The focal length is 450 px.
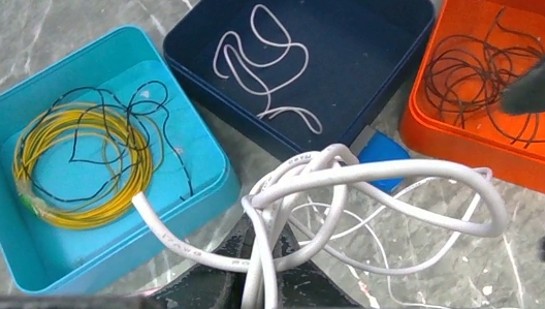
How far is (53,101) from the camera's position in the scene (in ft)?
1.426

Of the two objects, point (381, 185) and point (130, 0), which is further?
point (130, 0)

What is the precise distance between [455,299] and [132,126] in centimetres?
32.3

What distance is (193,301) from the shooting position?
73 millimetres

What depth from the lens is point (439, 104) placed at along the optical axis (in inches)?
16.11

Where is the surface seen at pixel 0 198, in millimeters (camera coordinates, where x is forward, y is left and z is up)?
(384, 233, -38)

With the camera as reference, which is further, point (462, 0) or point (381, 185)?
point (462, 0)

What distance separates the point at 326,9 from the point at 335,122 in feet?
0.426

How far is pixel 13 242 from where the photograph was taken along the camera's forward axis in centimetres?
36.1

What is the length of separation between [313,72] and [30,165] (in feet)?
0.917

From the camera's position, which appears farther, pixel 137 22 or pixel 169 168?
pixel 137 22

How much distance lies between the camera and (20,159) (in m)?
0.417

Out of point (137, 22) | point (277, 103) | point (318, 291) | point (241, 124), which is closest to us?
point (318, 291)

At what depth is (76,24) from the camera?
0.491 meters

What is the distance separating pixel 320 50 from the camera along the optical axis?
44.5cm

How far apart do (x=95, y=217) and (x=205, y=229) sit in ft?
0.317

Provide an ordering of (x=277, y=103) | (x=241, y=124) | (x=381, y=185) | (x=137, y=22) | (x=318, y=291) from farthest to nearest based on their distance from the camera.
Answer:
(x=137, y=22), (x=277, y=103), (x=241, y=124), (x=381, y=185), (x=318, y=291)

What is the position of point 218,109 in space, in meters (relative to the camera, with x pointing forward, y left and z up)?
(0.402, 0.048, 0.040)

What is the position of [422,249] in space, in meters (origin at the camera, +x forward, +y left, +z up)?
(0.364, -0.125, -0.079)

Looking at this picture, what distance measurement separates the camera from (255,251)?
0.100m

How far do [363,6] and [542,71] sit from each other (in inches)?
12.00

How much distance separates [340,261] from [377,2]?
253 millimetres

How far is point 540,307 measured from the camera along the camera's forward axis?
1.108 feet
